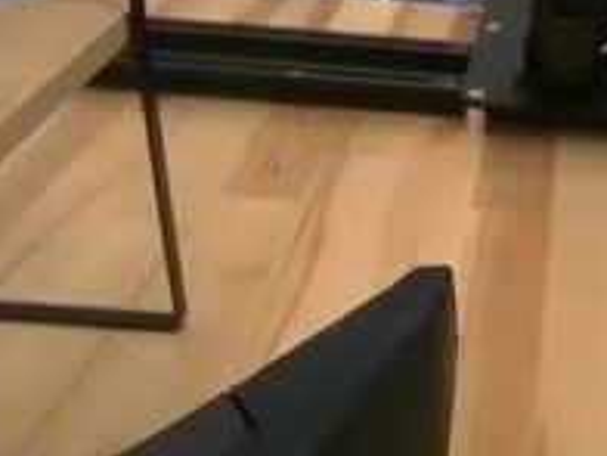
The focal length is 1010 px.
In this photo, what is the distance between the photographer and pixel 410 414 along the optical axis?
88 mm

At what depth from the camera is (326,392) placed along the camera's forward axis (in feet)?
0.257

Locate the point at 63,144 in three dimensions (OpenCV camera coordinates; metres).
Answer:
(-0.130, -0.049, 0.620)

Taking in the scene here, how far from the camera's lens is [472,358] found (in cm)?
43.7

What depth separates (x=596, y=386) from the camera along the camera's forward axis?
0.417 m

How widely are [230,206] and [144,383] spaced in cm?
13.4

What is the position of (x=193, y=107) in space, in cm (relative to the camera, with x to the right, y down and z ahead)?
(-6.4, -7.5, 65.2)

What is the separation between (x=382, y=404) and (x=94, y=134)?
562 mm

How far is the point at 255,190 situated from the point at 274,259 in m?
0.066

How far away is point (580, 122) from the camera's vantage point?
1.936 feet

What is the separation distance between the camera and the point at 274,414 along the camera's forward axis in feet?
0.249

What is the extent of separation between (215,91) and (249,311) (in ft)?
0.734

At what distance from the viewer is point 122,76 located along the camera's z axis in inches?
26.60

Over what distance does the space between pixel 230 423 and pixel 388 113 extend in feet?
1.863

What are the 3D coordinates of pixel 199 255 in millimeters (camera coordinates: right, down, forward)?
(-47, 12, 519)

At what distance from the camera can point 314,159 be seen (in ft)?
1.933

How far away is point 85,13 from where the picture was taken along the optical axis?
0.384m

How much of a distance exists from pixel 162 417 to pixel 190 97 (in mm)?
284
